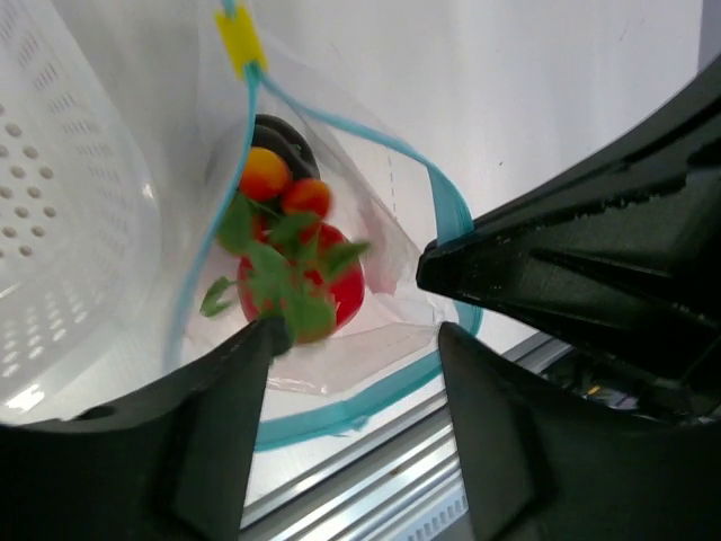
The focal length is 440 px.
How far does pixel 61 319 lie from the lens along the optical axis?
0.208m

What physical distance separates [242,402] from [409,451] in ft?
1.190

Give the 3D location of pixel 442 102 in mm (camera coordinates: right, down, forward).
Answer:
(67, -144, 365)

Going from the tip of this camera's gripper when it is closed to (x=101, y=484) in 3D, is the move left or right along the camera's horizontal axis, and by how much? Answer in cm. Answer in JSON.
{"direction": "left", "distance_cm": 3.0}

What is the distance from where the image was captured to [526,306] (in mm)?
136

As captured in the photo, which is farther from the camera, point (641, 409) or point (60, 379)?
point (641, 409)

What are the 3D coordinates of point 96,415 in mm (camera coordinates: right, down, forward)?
(-43, 23, 70)

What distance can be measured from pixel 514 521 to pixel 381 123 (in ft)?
1.008

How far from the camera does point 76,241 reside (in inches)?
9.69

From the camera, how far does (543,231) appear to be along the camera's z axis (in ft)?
0.394

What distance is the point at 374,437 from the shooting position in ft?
1.333

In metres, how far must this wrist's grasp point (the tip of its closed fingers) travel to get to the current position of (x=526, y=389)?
0.072

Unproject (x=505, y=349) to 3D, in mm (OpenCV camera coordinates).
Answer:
(156, 82, 479)

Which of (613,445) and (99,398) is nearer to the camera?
(613,445)

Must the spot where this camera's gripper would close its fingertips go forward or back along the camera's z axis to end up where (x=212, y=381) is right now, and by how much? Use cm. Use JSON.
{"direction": "back", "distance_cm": 6.0}

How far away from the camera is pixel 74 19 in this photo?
229 millimetres

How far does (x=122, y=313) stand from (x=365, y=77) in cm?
23.6

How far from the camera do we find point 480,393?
9.5 cm

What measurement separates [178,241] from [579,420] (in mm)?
264

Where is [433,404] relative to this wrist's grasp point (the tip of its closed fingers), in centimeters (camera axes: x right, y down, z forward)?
(7.3, 11.0, 28.9)

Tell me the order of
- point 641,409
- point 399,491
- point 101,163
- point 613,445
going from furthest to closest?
point 641,409, point 399,491, point 101,163, point 613,445

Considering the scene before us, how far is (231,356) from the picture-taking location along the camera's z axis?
10.6cm

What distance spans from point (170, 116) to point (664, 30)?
0.568 meters

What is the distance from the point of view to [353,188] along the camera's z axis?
0.337m

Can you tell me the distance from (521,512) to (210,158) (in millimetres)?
266

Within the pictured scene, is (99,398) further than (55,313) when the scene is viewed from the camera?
Yes

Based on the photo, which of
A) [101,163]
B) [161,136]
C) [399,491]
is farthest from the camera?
[399,491]
